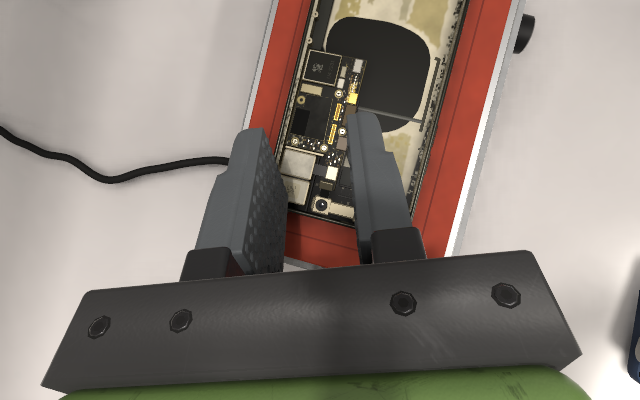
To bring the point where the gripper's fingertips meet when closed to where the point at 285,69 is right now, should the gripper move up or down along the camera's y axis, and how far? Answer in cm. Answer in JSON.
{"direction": "up", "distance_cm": 4.9}

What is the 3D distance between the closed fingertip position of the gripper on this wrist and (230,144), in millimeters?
140

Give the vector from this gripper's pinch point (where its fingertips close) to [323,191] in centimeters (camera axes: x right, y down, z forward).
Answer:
(0.4, 1.1, 2.8)

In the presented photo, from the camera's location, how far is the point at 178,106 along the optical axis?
0.847ft

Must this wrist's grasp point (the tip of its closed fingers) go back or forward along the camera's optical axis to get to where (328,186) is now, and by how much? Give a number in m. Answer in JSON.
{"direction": "forward", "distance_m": 0.026}

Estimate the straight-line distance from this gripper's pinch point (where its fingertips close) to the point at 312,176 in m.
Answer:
0.031

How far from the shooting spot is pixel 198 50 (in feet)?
0.839

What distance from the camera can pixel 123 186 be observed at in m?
0.265

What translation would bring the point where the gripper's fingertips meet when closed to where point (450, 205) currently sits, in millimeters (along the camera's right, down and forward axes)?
(63, 18, 26)

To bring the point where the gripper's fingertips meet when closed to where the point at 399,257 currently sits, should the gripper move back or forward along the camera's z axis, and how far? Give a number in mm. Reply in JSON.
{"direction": "back", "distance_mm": 57}

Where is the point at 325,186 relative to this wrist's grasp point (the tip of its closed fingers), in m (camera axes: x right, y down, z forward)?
(0.005, 0.009, 0.026)

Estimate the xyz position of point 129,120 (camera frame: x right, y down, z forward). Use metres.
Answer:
(-0.149, -0.062, 0.264)

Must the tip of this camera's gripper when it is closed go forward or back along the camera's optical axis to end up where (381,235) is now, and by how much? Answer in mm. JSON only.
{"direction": "back", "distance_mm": 53}

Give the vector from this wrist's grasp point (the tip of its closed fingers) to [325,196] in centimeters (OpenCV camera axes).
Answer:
(0.5, 1.4, 2.9)

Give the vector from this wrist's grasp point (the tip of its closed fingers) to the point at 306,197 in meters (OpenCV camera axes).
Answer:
(-0.004, 0.014, 0.030)

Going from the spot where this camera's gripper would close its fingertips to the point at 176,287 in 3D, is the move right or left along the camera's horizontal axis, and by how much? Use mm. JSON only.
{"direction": "left", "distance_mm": 28}

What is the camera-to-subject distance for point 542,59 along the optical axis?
8.73 inches
